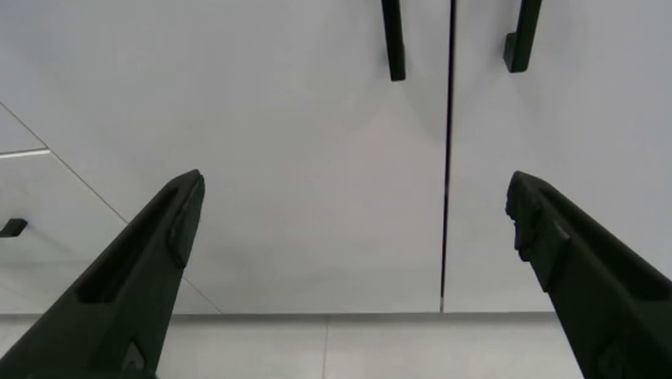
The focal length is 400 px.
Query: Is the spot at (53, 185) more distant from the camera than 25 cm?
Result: yes
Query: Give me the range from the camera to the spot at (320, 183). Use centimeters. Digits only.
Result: 41.0
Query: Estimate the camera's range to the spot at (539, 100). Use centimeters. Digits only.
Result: 32.3
